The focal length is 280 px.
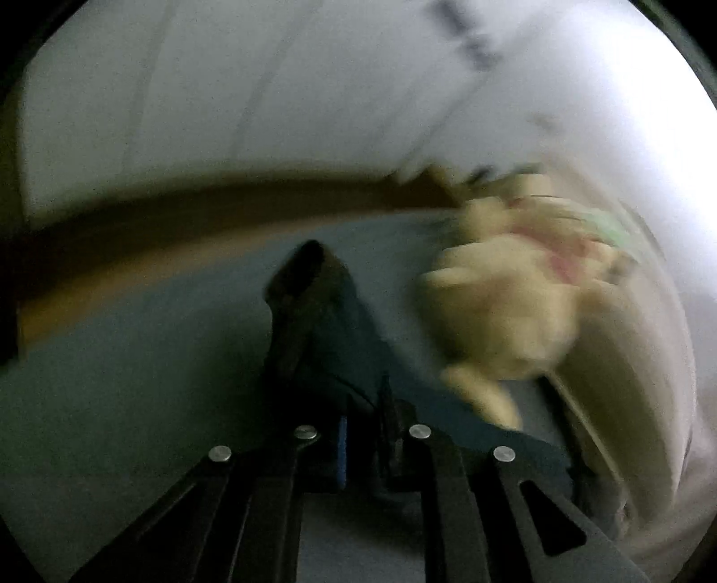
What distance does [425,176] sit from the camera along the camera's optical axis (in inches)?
53.92

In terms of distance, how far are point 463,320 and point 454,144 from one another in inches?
60.99

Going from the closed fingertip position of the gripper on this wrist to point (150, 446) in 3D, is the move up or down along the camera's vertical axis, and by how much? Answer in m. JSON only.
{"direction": "down", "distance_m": 0.057}

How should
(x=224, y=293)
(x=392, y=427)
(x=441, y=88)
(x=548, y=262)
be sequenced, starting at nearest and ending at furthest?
(x=392, y=427) < (x=224, y=293) < (x=548, y=262) < (x=441, y=88)

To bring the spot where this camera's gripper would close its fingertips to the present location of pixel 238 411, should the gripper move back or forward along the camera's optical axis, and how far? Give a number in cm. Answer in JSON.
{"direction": "forward", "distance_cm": 4.0}

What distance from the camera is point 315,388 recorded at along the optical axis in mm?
96

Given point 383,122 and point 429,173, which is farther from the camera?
point 429,173

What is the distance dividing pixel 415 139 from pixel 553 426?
4.812 feet

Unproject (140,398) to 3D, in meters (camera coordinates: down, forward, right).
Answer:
(0.064, 0.133, -0.149)

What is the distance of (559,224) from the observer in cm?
30.7

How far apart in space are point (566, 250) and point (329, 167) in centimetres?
110.5

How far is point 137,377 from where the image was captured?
0.139 m

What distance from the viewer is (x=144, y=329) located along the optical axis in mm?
162

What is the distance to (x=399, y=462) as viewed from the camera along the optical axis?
0.070 meters

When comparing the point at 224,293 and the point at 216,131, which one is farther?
the point at 216,131

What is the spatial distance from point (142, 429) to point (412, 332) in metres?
0.291

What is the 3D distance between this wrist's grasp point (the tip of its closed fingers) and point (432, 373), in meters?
0.192

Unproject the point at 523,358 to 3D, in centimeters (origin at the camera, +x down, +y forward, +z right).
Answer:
(6.1, 26.6, 18.3)

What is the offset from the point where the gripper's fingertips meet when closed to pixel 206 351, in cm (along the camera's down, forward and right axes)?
(0.1, 5.4, -11.8)

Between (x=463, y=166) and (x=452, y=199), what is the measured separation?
448 mm

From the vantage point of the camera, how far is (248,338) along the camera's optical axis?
0.212 metres

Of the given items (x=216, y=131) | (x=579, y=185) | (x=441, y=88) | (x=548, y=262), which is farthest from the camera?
(x=441, y=88)

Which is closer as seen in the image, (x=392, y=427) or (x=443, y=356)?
(x=392, y=427)

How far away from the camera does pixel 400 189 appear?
151.4 centimetres

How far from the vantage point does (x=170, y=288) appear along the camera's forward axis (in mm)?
195

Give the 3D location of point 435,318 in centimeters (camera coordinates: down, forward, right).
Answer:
(1.9, 36.0, 10.2)

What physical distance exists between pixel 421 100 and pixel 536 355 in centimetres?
124.7
